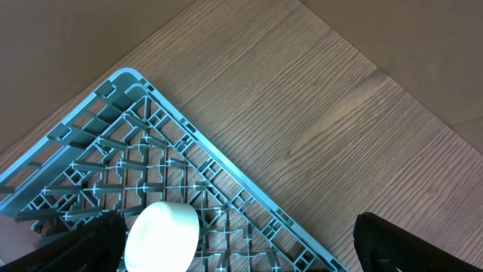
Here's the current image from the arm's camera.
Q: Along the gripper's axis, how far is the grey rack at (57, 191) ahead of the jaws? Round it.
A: 24 cm
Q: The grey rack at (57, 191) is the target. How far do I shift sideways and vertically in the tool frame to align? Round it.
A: left: 29 cm, down: 17 cm
